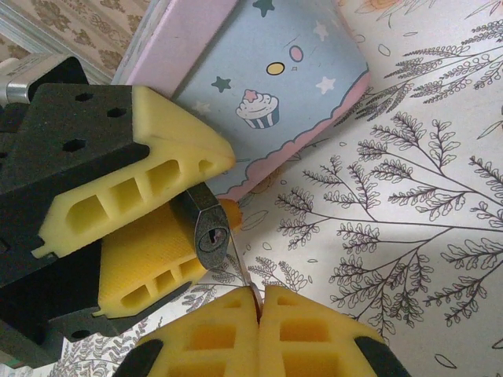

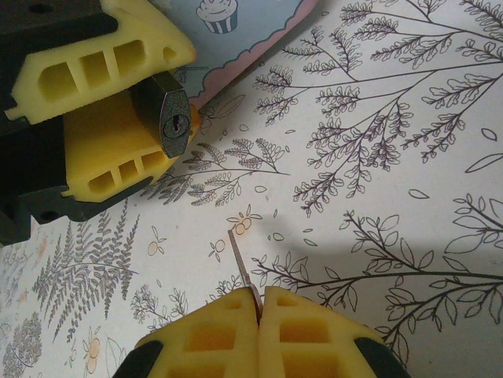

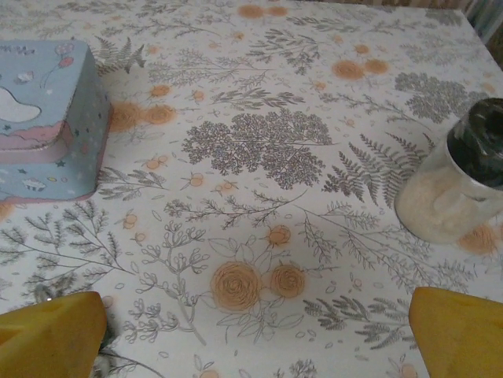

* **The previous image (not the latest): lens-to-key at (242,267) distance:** 4.8 in
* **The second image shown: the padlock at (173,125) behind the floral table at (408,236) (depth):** 1.0 in
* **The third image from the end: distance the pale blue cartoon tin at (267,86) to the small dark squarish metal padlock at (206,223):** 2.2 in
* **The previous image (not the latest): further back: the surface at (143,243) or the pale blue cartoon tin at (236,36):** The surface at (143,243)
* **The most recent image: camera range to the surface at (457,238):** 10.1 in
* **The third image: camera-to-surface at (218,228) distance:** 10.5 in
